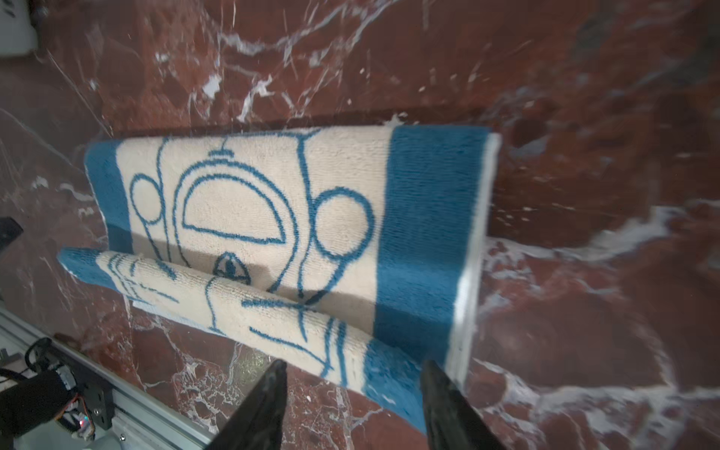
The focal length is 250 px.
* **the towel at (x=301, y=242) approach depth from the jaw tips:** 0.092 metres
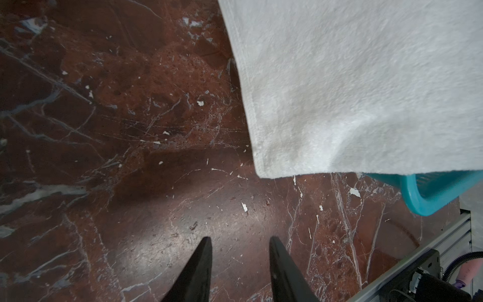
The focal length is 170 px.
* **the cloth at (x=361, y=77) approach depth from the jaw tips:** 0.074 metres
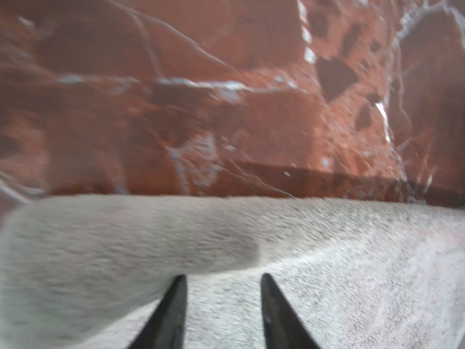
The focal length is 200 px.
* **the cloth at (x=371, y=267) approach depth from the jaw tips:** 0.030 metres
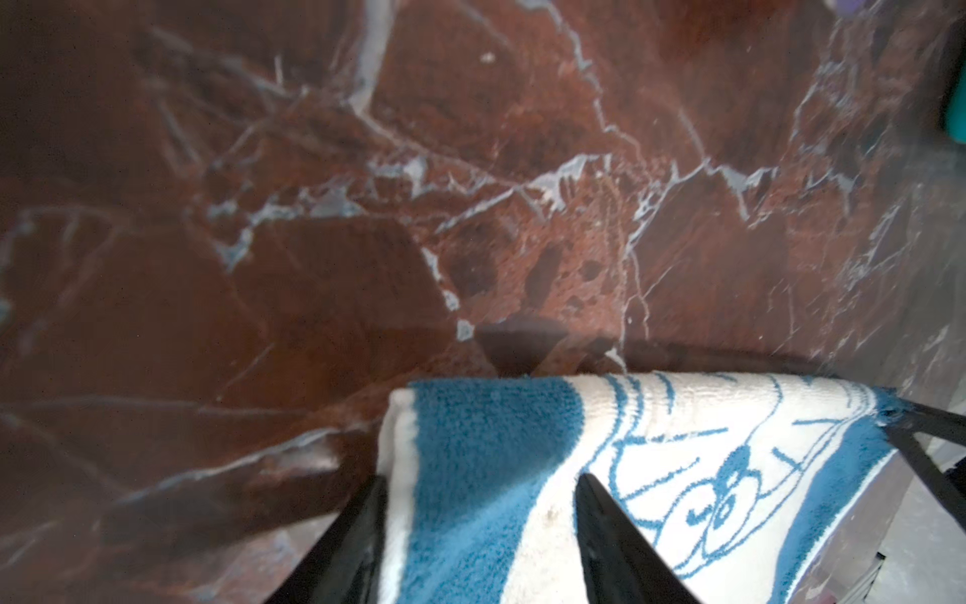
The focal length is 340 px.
* **the towel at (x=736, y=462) approach depth from the jaw tips:** 0.060 metres
